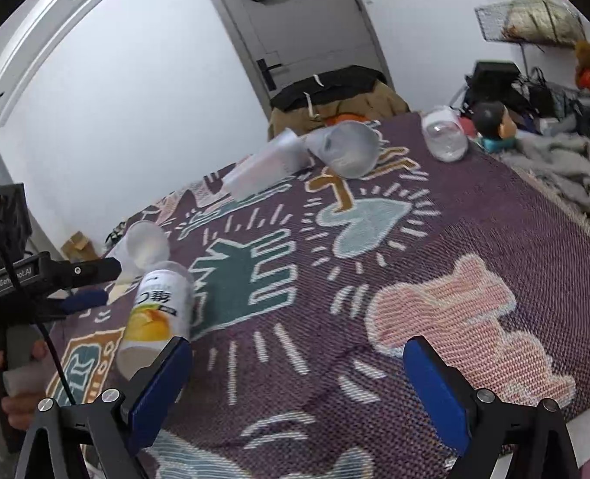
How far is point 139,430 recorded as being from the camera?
5.6cm

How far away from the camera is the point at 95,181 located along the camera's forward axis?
1781 mm

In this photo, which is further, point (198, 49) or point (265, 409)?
point (198, 49)

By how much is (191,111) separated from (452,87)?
1.576 m

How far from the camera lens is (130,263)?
356mm

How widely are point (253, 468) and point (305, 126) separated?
1.131 meters

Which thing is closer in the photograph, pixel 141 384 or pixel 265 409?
pixel 141 384

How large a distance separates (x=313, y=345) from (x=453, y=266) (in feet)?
0.426

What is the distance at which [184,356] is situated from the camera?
0.101 metres

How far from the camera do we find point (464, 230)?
0.214 metres

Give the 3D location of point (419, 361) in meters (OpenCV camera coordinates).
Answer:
(0.051, 0.048, 0.092)

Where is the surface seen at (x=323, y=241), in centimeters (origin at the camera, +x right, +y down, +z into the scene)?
(3.1, 0.2, 28.8)

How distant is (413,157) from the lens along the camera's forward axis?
0.380 m

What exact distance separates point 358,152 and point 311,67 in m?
1.512

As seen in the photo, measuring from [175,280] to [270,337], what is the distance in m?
0.112

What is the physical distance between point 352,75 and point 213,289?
103.4 centimetres

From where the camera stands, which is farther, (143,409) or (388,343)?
(388,343)

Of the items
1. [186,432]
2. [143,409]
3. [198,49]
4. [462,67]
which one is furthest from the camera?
[198,49]

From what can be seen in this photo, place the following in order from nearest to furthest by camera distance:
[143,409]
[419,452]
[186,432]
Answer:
[143,409]
[419,452]
[186,432]

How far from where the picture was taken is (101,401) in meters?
0.056

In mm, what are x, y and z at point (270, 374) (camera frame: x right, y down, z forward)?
(-19, 99, 179)

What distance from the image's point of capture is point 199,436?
0.148 meters

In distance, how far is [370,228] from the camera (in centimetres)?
27.4
